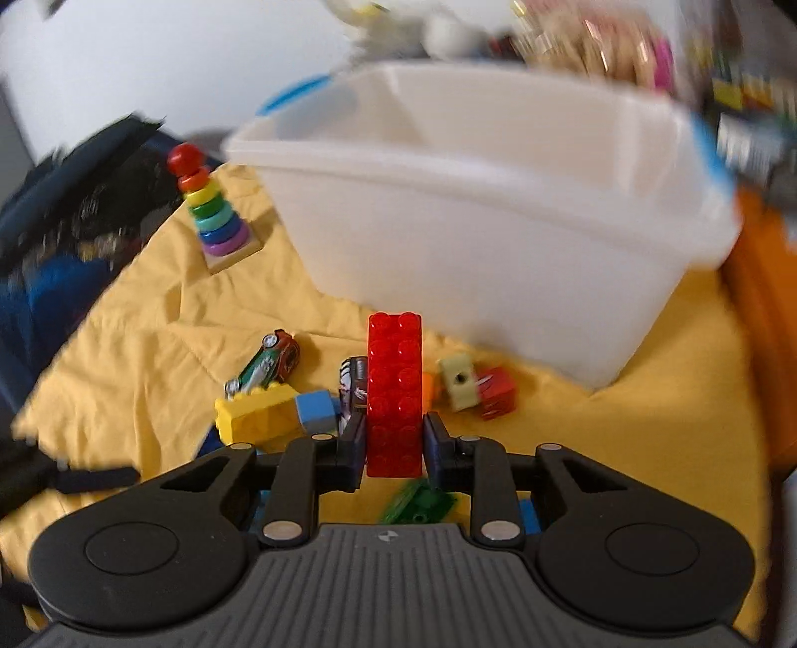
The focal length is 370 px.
Give your best guess for how wide the long red brick is. No need to be exact.
Answer: about 20 millimetres
What's the camera depth reading for the long red brick? No need to be exact.
Answer: about 138 millimetres
Give the 3D distance separating the long red brick at x=395, y=394 and the white bin at x=498, y=220. No need to be exact.
Answer: about 80 millimetres
